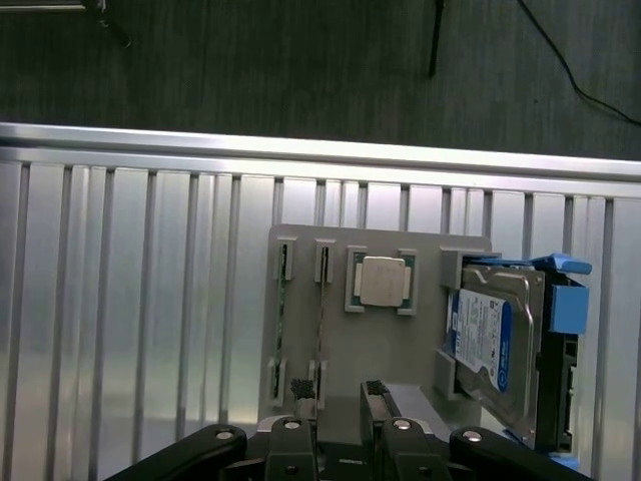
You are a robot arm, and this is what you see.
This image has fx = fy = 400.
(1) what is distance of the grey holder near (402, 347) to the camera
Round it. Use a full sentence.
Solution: The grey holder near (402, 347) appears at a camera distance of 36 cm.
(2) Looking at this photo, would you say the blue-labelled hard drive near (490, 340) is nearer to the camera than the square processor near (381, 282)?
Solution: Yes
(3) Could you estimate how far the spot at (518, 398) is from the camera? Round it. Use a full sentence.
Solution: As far as I can tell, the spot at (518, 398) is 23 cm from the camera.
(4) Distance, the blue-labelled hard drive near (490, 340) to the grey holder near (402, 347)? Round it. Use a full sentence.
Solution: The 3D distance between the blue-labelled hard drive near (490, 340) and the grey holder near (402, 347) comes to 10 cm.
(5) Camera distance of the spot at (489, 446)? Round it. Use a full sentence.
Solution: From the lens, the spot at (489, 446) is about 10 cm away.
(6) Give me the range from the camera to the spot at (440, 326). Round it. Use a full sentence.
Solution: The camera's distance to the spot at (440, 326) comes out to 36 cm.
